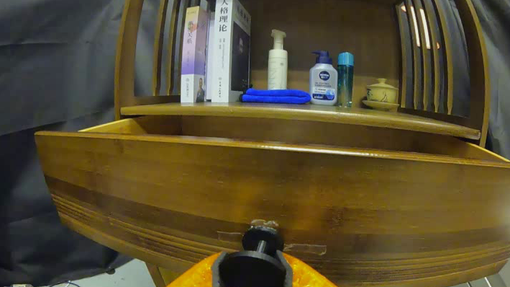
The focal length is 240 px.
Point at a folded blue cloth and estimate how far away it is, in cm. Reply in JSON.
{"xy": [275, 96], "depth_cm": 44.6}
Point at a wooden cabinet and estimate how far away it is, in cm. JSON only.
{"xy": [129, 38], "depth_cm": 30.1}
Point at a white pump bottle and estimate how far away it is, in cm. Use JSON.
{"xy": [278, 61], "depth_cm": 47.5}
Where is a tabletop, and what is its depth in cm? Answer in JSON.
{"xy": [439, 123], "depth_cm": 24.8}
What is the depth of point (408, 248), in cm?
13.6
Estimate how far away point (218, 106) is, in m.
0.308
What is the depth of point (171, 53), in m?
0.426
